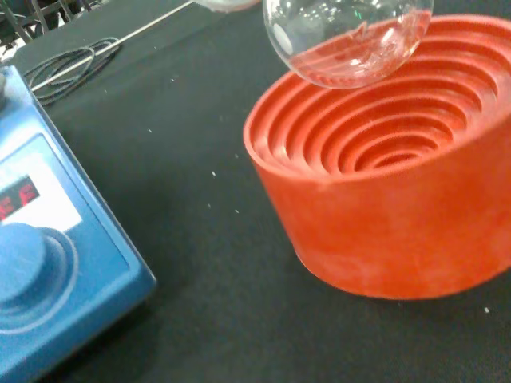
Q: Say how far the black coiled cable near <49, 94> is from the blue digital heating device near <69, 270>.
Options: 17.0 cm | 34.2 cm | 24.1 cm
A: 34.2 cm
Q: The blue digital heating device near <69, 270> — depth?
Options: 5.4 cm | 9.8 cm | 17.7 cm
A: 17.7 cm
